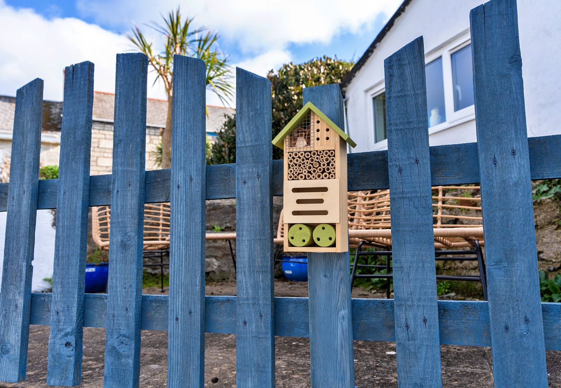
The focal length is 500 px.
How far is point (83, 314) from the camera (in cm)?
276.4
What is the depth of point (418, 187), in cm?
240.6
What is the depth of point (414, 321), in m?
2.376
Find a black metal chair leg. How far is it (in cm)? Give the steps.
Pixel: (481, 268)
Edges: (477, 240), (486, 299)
Apparent span = √((486 − 477)² + (299 − 240)²) = 60 px
Physical span ≈ 35.4 cm
Distance = focal length × physical span ÷ apparent span = 500 × 35.4 ÷ 60 = 295.0 cm
